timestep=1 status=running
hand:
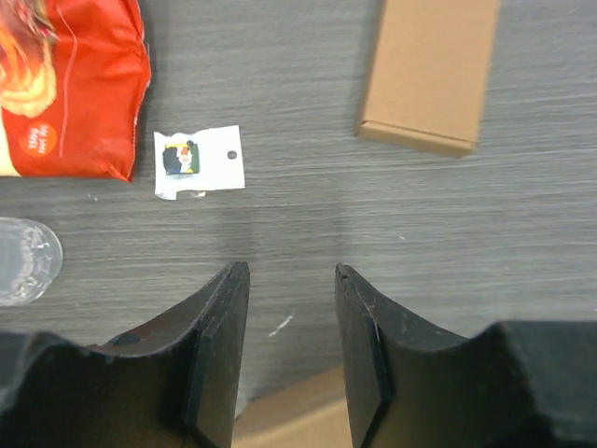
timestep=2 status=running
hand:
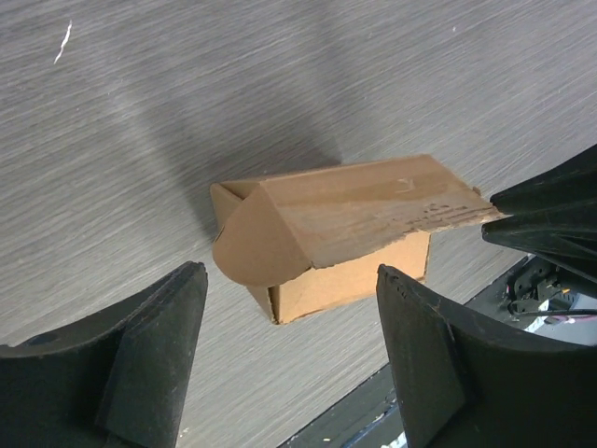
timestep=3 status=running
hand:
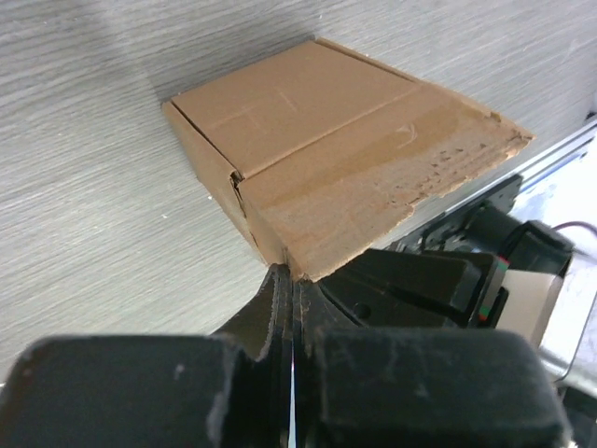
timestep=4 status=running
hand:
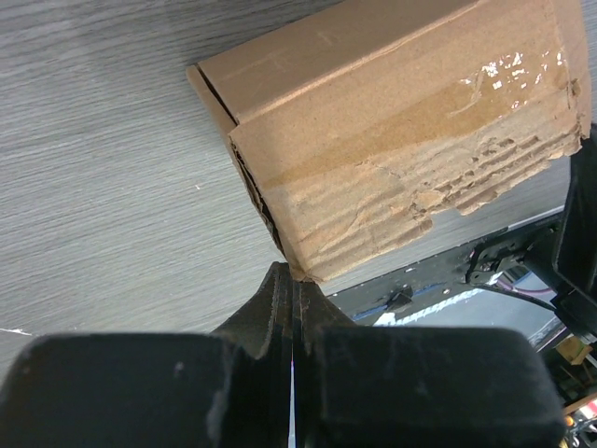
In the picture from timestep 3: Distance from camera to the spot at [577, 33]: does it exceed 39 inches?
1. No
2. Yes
1
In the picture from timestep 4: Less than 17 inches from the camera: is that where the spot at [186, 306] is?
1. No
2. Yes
2
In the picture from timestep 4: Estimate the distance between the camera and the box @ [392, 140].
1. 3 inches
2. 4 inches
2
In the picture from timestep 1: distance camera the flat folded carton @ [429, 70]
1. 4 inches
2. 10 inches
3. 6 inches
2
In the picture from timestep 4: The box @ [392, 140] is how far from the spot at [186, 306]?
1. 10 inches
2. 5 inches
1
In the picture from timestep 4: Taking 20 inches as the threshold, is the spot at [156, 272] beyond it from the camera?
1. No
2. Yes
1
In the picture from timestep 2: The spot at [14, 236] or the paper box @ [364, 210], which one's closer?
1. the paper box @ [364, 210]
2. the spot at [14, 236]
1
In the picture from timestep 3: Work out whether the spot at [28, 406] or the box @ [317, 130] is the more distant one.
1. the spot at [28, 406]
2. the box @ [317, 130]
2
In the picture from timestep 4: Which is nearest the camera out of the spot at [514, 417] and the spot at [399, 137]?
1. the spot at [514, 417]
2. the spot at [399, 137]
1
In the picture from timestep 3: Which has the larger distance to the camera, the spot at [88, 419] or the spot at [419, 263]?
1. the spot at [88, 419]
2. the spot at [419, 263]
2
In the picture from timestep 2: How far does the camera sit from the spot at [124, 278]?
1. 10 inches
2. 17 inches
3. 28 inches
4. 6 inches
1
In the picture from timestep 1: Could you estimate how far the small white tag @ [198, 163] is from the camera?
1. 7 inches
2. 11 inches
2
